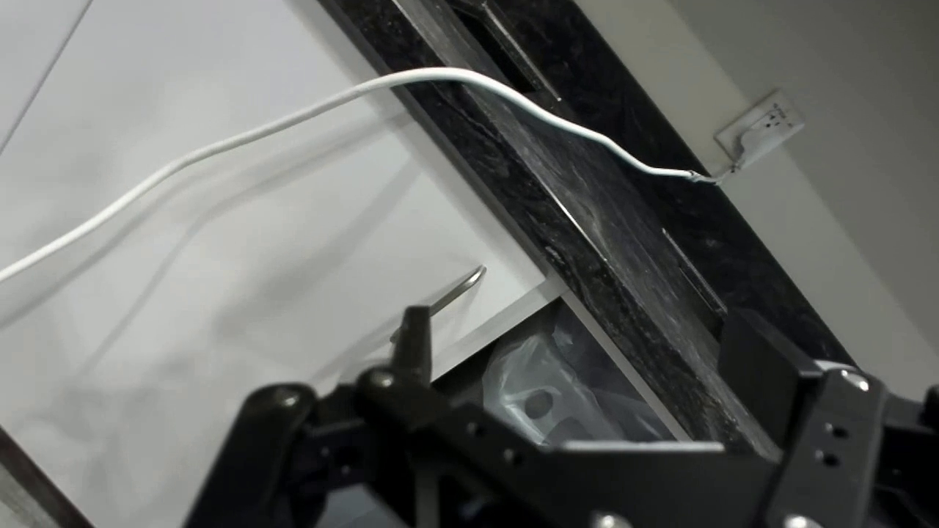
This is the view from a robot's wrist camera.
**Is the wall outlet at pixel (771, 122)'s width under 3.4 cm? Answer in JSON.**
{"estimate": false}

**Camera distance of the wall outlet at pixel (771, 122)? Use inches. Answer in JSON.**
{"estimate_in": 35.9}

